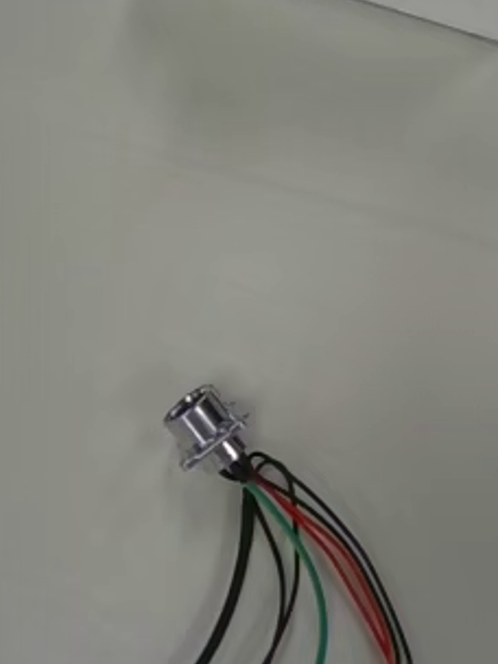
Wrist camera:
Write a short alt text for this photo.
Metal connector with colored wires on a grey surface.

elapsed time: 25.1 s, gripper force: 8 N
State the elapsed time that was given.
The elapsed time is 25.1 s.

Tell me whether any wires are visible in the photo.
Yes, several wires are visible.

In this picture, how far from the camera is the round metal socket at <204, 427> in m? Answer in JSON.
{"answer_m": 0.384}

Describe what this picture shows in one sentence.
A shiny metal connector with black, red and green wires coming out of its back lies on a plain grey surface.

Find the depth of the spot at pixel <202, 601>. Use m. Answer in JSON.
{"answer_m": 0.370}

